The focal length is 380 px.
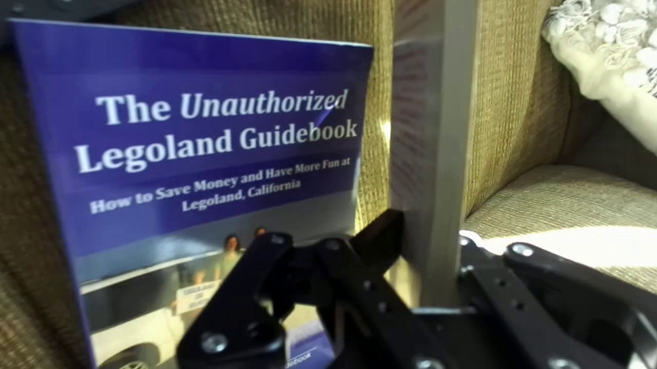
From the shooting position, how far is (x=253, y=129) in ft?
0.594

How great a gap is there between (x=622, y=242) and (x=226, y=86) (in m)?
0.319

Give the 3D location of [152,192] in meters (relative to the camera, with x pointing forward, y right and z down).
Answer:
(0.161, -0.077, 0.003)

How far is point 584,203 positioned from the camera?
1.131 ft

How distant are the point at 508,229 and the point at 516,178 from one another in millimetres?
106

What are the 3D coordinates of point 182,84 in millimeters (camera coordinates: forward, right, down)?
(154, -60, -41)

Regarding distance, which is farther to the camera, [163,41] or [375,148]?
[375,148]

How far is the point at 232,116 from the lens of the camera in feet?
0.564

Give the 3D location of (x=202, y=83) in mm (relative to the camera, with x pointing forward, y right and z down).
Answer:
(158, -54, -43)

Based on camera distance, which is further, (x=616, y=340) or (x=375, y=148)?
(x=375, y=148)

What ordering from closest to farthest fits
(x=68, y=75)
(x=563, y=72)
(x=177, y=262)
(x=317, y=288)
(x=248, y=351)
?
1. (x=248, y=351)
2. (x=317, y=288)
3. (x=68, y=75)
4. (x=177, y=262)
5. (x=563, y=72)

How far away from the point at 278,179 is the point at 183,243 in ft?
0.184

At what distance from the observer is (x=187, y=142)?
0.163m

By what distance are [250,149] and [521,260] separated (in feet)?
0.412

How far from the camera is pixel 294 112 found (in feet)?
0.631

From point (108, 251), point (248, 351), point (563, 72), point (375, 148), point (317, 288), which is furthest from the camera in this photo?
point (563, 72)

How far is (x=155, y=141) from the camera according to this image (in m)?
0.155

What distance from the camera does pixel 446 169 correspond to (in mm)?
105

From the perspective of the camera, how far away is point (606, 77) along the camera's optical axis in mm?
349

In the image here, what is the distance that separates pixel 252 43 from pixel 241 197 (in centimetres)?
7.3

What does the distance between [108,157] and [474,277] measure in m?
0.137

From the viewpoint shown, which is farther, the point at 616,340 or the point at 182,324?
the point at 182,324

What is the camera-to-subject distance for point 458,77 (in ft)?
0.320
